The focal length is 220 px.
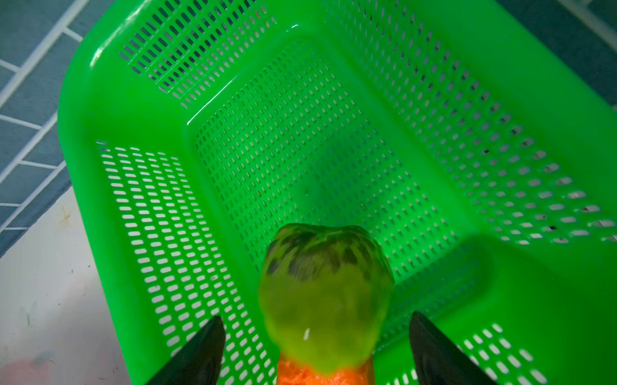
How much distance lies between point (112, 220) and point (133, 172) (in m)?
0.052

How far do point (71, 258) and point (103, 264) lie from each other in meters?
0.249

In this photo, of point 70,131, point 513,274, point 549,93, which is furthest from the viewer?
point 70,131

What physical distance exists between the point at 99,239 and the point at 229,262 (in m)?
0.097

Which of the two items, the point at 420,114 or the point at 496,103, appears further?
the point at 420,114

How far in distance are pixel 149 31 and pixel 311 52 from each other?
0.472 feet

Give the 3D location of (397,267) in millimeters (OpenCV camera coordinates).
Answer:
(72, 53, 184)

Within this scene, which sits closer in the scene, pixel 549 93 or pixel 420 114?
pixel 549 93

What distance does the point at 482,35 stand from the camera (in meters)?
0.105

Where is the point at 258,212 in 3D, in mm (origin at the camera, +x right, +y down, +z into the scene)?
(-57, 12, 225)

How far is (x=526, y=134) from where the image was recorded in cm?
10.7

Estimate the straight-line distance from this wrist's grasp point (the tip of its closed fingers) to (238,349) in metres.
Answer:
0.120

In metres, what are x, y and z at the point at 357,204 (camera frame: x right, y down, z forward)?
(0.041, 0.004, 0.198)

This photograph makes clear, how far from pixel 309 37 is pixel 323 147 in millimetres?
115

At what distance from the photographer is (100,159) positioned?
17.7cm

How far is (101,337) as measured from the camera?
0.270 metres

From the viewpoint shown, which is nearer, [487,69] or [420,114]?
[487,69]

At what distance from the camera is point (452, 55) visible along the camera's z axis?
4.67 inches

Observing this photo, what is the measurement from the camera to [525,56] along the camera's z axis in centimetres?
9.8

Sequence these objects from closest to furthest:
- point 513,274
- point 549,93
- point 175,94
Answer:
point 549,93
point 513,274
point 175,94

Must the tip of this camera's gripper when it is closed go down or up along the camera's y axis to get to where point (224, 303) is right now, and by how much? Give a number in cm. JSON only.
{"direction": "down", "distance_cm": 3.4}

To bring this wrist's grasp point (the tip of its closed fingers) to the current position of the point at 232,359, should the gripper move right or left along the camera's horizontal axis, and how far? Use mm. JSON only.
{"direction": "left", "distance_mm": 62}

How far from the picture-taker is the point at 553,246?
124 mm

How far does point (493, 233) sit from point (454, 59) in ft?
0.388

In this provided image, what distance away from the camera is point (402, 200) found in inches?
7.41

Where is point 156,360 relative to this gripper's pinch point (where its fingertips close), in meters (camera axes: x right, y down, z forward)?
(-0.096, 0.043, 0.040)

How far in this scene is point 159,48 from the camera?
199 millimetres
